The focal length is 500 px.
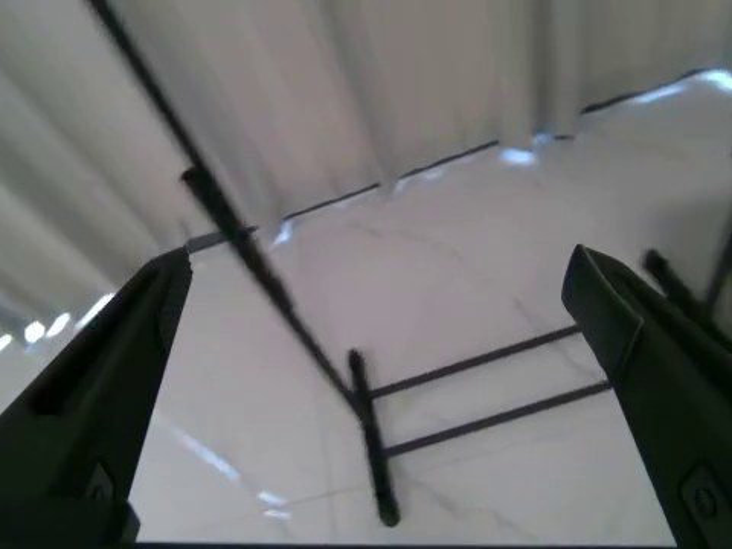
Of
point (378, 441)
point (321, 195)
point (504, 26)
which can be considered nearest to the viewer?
point (378, 441)

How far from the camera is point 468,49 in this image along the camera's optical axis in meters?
1.33

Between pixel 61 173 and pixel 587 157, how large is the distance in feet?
4.84

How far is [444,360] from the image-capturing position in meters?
1.16

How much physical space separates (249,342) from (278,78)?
2.317 feet

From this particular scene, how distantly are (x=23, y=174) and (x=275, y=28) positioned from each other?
77.0 cm

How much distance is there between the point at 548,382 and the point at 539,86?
0.84 metres

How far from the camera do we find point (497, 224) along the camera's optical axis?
1.37 m

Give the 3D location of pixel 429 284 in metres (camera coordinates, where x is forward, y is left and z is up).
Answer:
(1.308, -0.163, -0.027)

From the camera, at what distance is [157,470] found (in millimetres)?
1172

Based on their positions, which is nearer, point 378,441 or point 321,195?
point 378,441

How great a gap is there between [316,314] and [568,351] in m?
0.63

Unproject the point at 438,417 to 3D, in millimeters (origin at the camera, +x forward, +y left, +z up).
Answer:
(1072, -154, -308)

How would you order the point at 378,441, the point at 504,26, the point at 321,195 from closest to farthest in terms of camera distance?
the point at 378,441 → the point at 504,26 → the point at 321,195

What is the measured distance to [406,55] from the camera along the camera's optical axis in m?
1.31

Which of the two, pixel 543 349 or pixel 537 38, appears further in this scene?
pixel 537 38

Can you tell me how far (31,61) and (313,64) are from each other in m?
0.67

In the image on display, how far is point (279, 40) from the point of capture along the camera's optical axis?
120.0 centimetres

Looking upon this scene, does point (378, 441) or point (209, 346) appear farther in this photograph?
point (209, 346)

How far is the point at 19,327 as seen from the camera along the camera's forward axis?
158.5 cm

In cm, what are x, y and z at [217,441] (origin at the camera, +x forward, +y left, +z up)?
(117.8, 36.2, -40.7)

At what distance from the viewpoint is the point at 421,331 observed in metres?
1.22

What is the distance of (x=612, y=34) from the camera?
1.36 metres
